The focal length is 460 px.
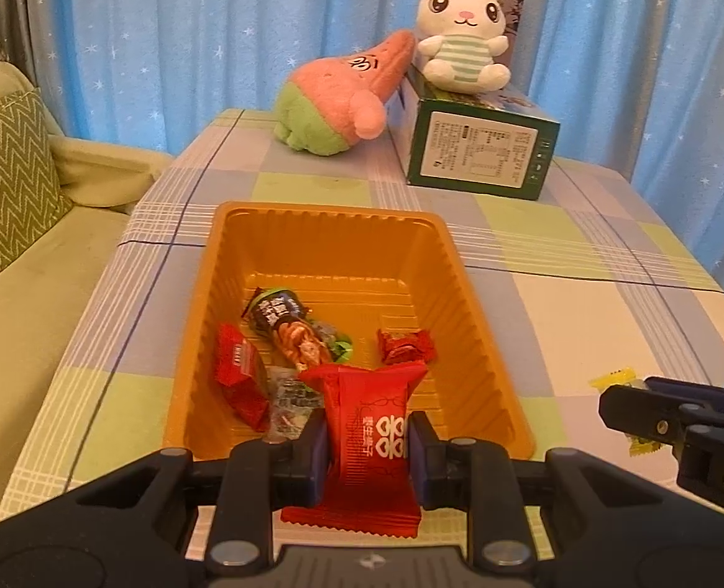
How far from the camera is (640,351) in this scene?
0.428 m

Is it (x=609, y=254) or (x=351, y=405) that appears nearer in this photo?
(x=351, y=405)

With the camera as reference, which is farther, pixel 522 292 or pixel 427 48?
pixel 427 48

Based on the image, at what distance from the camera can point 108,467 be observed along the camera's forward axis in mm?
269

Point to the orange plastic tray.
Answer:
[483, 313]

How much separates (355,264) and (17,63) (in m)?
1.357

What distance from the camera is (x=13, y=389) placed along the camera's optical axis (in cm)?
65.5

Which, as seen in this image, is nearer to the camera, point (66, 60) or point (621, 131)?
point (621, 131)

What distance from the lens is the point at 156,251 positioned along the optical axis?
452mm

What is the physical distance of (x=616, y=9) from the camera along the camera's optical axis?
2.271ft

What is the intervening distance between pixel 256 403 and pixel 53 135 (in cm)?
119.6

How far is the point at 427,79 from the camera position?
555mm

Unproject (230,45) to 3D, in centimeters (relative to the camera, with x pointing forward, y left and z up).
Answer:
(92.6, 30.1, 57.0)

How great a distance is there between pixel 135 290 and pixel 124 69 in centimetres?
97.8

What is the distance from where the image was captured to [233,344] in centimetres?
30.1

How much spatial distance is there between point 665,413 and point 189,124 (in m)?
1.218

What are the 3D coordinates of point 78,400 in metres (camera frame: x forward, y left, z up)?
(0.305, 0.220, -0.081)

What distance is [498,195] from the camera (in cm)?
64.0

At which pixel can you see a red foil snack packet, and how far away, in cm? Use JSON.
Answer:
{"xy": [369, 435], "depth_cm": 13.7}
